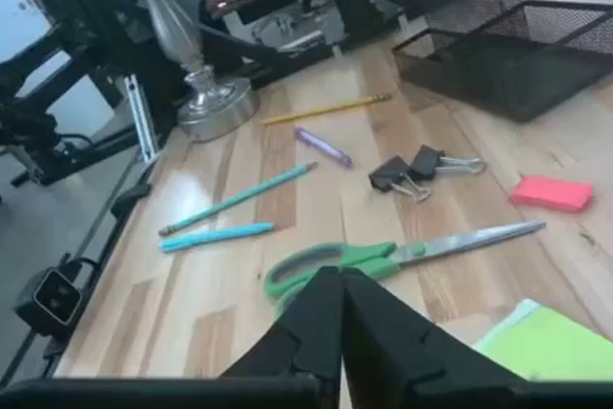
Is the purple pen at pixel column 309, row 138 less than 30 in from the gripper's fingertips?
yes

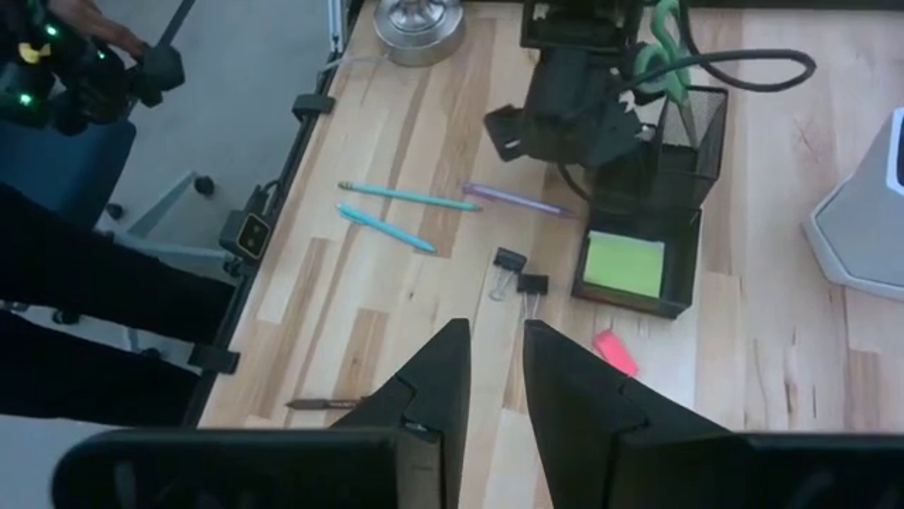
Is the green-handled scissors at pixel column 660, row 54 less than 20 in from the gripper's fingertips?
yes

